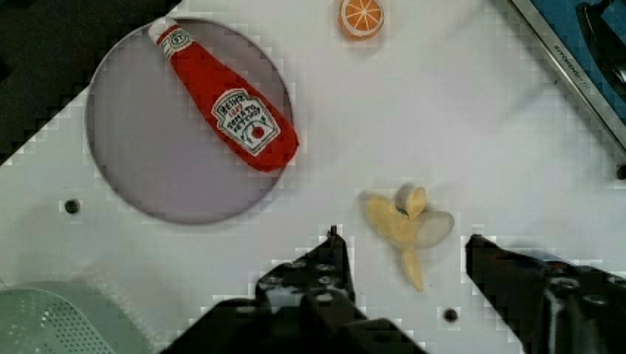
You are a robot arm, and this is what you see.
**Question:** The surface at x=68, y=307 — depth? In inches, please.
**Answer:** 19.5

**Question:** How much is the distance from the banana seen at x=406, y=224 to the surface at x=451, y=313? In inches, please.
**Answer:** 4.7

**Question:** How far away from the viewer does the banana seen at x=406, y=224 sit? In inches, please.
**Answer:** 21.4

**Question:** Find the real distance, not the image one, between the surface at x=296, y=46 and the surface at x=474, y=68. In inches, please.
**Answer:** 8.6

**Question:** Tell me the distance between the camera and the surface at x=306, y=134. In inches, please.
**Answer:** 21.8

**Question:** Quick sanity check: the surface at x=270, y=27 more than 50 inches out from the camera? Reply YES or NO.
**Answer:** NO

**Question:** what's the real distance the surface at x=306, y=134 to the surface at x=68, y=307
In inches, please.
**Answer:** 12.8

